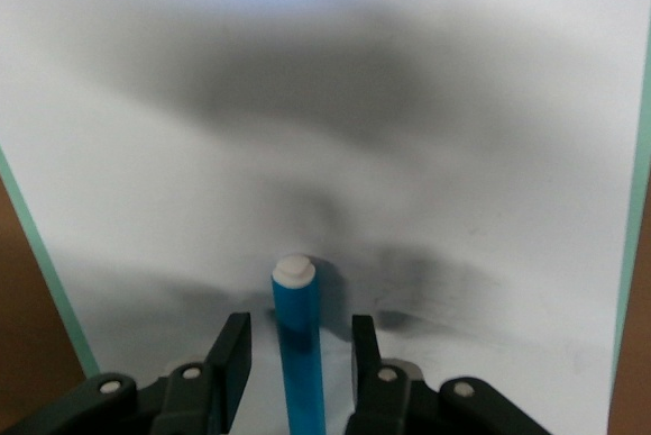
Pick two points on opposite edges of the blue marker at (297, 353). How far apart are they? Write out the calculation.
True size ≈ 1.4 cm
Endpoints: (281, 354), (319, 352)
Size in the image = √((319 − 281)² + (354 − 352)²) = 38 px
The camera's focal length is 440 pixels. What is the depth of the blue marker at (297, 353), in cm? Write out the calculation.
Depth = focal length × true size / size in the image = 440 × 1.4 / 38 = 16.2 cm
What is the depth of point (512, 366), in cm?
17.6
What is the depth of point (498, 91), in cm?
13.6
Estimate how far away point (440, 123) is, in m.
0.140
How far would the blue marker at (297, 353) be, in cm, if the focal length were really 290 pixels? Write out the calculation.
Depth = focal length × true size / size in the image = 290 × 1.4 / 38 = 10.7 cm
